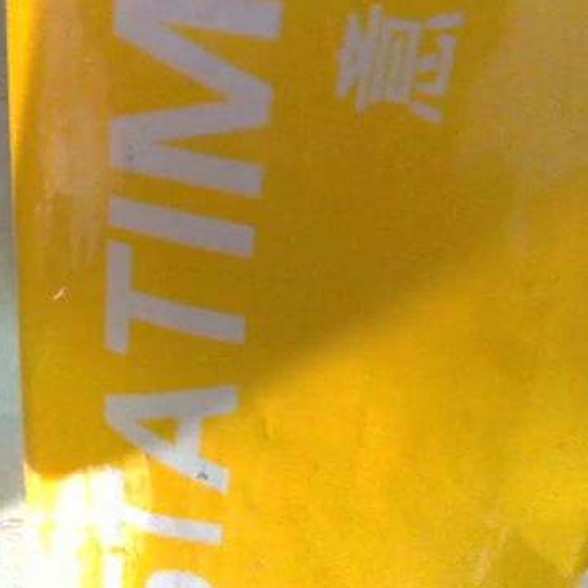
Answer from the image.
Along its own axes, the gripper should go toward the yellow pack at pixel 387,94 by 0.9 centimeters right and 5.7 centimeters up.
